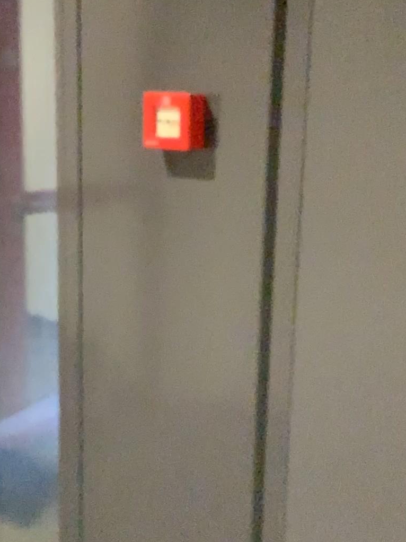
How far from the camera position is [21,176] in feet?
11.1

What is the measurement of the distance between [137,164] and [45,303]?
85.8 inches

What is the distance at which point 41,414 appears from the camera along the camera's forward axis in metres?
3.47

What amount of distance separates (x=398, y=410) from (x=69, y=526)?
2.47ft

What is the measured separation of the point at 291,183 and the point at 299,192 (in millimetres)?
17

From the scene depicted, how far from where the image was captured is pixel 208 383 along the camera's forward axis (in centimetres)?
143

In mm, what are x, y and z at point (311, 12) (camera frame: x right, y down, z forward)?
(156, -370, 1239)

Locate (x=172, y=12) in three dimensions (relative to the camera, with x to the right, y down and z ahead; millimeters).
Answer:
(-48, -404, 1346)

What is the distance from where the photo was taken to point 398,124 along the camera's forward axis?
1199 mm

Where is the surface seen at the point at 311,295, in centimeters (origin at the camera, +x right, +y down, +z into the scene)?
(17, 4, 132)

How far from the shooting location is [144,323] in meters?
1.48

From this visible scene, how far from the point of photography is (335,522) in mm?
1366

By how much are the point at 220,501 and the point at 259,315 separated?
0.35 m

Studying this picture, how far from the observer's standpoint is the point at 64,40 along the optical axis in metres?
1.48

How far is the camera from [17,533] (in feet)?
6.51

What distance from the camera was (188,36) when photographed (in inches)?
52.7
